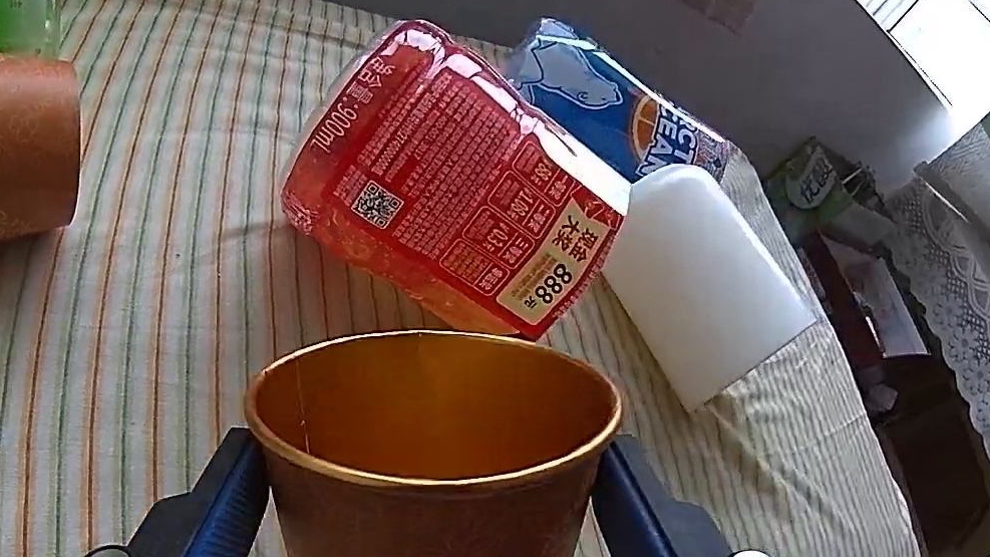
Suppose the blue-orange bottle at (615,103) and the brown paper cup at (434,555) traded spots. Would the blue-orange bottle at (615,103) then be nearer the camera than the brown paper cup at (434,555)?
Yes
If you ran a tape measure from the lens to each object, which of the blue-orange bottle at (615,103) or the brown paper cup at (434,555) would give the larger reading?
The blue-orange bottle
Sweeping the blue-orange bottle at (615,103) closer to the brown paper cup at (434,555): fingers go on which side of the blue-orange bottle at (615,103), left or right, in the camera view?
Right
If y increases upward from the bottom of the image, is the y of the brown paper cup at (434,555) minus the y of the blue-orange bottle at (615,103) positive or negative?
Negative
